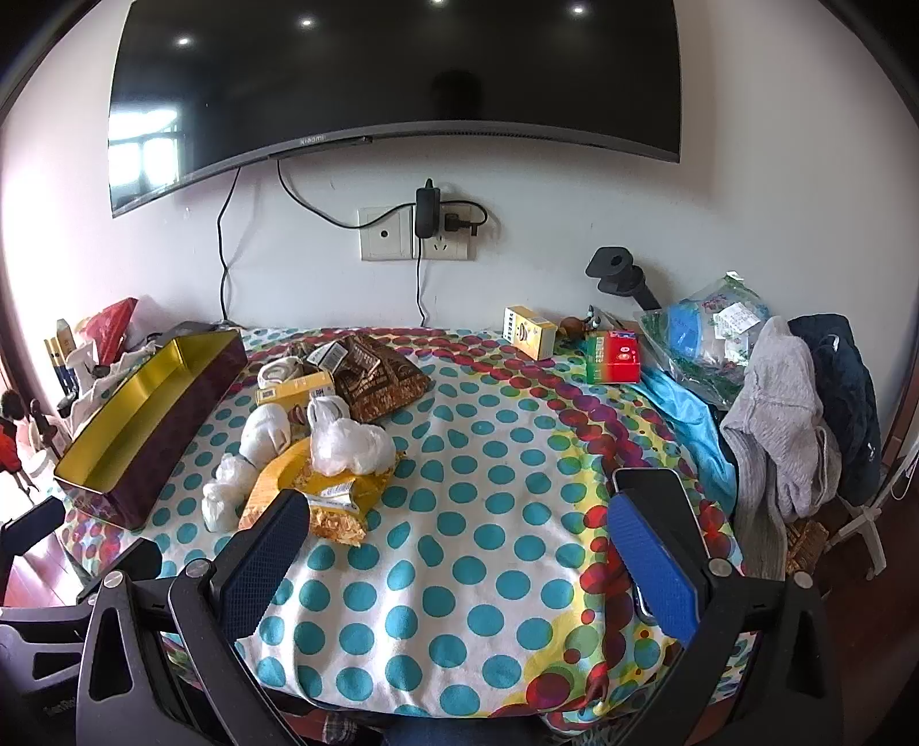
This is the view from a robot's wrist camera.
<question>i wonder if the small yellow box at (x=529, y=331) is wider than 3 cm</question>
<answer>Yes.</answer>
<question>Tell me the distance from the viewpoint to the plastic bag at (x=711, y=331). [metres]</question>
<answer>0.403 m.</answer>
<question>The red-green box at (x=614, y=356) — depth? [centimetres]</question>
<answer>43.4 cm.</answer>
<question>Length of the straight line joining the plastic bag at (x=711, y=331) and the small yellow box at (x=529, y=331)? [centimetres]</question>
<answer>27.2 cm.</answer>
